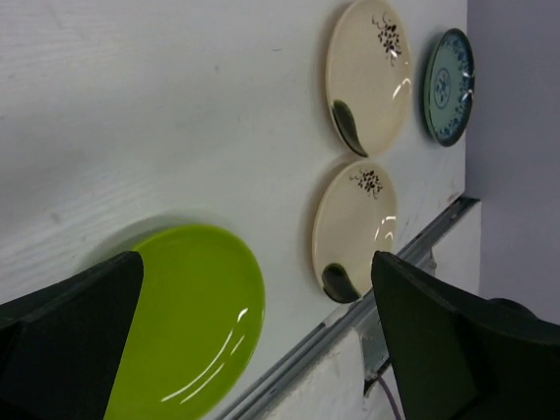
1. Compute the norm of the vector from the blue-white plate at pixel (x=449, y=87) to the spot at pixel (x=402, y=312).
51.0 centimetres.
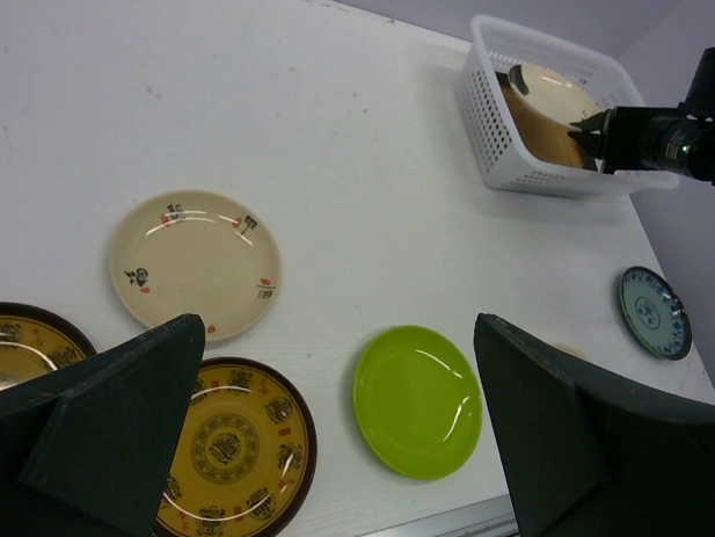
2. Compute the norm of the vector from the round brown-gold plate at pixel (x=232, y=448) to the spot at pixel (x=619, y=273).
62.4 centimetres.
